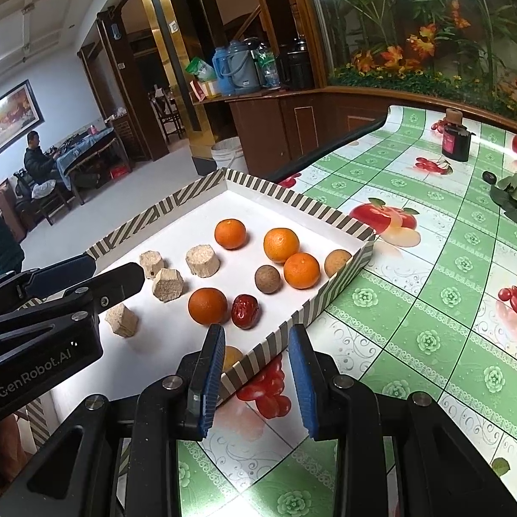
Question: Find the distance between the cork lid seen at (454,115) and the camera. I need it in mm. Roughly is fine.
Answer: 298 mm

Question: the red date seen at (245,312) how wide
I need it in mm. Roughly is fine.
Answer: 23 mm

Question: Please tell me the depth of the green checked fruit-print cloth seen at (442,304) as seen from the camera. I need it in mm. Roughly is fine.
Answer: 180 mm

